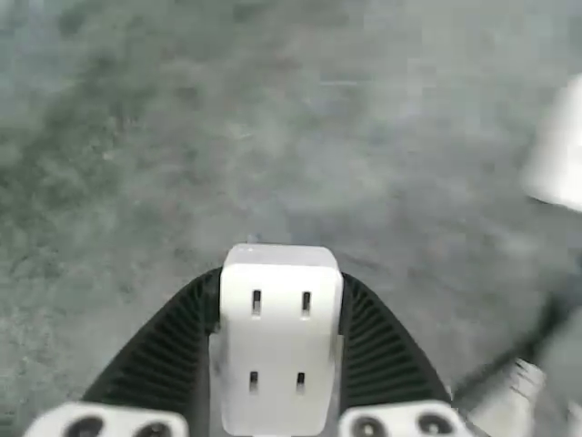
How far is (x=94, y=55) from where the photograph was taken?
0.154 meters

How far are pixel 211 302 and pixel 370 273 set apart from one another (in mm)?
88

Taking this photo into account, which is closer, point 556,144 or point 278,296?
point 278,296

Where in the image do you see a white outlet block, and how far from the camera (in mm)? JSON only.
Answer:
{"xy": [277, 337], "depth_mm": 110}

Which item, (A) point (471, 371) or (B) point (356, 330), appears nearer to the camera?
(B) point (356, 330)

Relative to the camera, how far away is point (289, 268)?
0.109 metres

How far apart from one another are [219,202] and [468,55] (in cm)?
11.8

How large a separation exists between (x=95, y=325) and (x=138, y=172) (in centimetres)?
6.7

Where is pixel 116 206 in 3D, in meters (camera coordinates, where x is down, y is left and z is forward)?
(-0.005, 0.073, 0.164)

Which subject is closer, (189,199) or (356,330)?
(356,330)

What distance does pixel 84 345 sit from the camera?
0.173m

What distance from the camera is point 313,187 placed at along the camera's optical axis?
0.171 m

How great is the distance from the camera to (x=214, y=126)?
0.534ft

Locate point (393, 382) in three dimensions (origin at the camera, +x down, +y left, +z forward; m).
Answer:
(0.034, -0.020, 0.087)

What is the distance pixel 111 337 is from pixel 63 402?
0.121ft

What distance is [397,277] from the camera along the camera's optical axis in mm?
181

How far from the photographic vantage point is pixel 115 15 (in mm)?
152

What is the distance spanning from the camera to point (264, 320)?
0.110 meters
